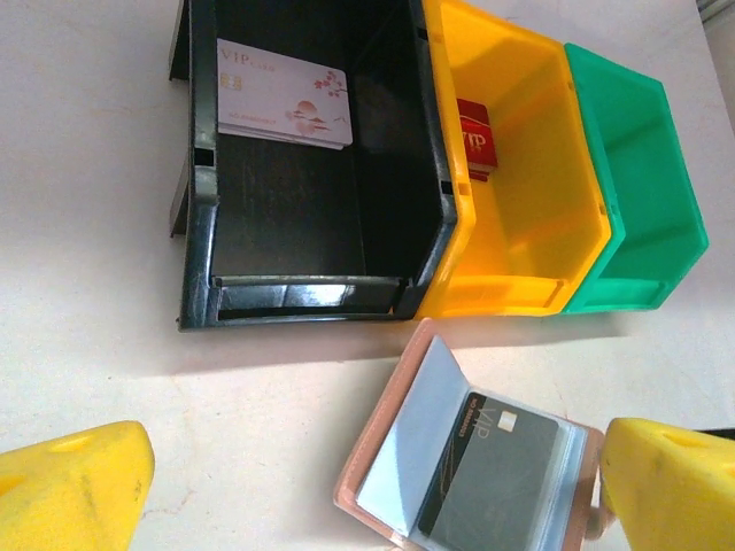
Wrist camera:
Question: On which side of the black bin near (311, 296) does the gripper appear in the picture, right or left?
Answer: Right.

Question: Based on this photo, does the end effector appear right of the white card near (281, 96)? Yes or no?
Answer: Yes.

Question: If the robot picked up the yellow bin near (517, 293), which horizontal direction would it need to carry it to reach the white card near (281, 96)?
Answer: Left.

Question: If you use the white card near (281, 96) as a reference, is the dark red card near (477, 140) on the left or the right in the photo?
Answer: Right.

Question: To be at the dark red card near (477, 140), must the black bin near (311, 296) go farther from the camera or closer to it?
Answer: Farther.

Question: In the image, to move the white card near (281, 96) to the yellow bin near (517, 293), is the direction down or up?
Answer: Down.

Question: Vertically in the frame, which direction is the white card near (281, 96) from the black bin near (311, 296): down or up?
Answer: Up.

